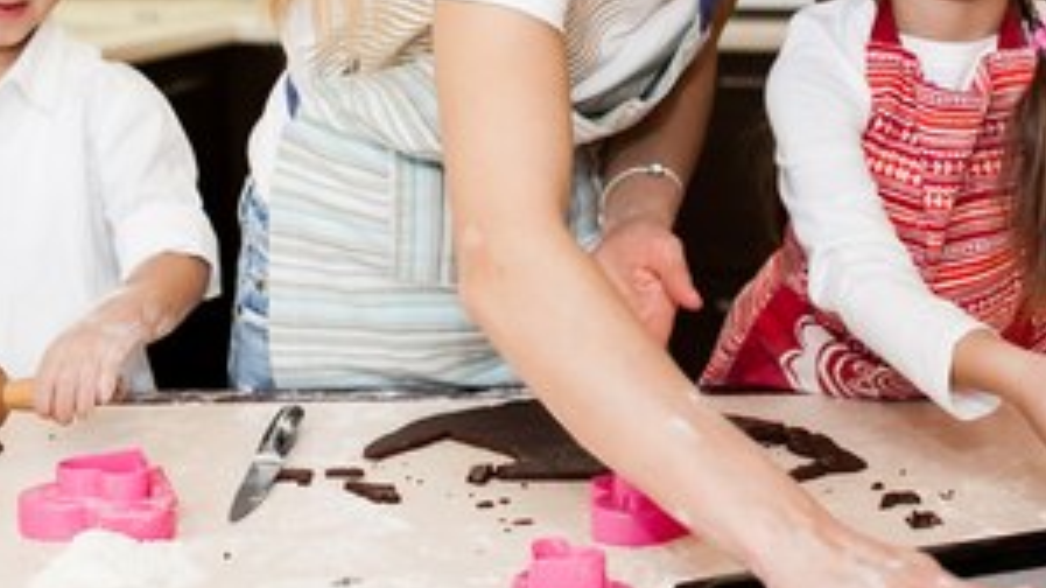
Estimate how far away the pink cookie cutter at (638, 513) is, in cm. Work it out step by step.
Opposite edges: (590, 530), (688, 531)
Real span across the view ~ 5.4 cm
Span in the image = sqrt((688 - 590)**2 + (531 - 530)**2) = 98 px
Focal length ~ 2050 px
Distance = focal length * real span / span in the image = 2050 * 5.4 / 98 = 113.0 cm
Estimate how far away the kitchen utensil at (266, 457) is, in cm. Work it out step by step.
Opposite edges: (295, 403), (240, 522)
Real span across the view ~ 7.8 cm
Span in the image = sqrt((295 - 240)**2 + (522 - 403)**2) = 131 px
Distance = focal length * real span / span in the image = 2050 * 7.8 / 131 = 122.1 cm
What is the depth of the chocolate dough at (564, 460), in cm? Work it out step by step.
Opposite edges: (362, 457), (860, 457)
Real span across the view ~ 31.3 cm
Span in the image = 860 - 362 = 498 px
Distance = focal length * real span / span in the image = 2050 * 31.3 / 498 = 128.8 cm
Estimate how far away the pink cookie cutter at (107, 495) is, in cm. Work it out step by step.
Opposite edges: (17, 503), (178, 502)
Real span across the view ~ 8.9 cm
Span in the image = sqrt((178 - 17)**2 + (503 - 502)**2) = 161 px
Distance = focal length * real span / span in the image = 2050 * 8.9 / 161 = 113.3 cm
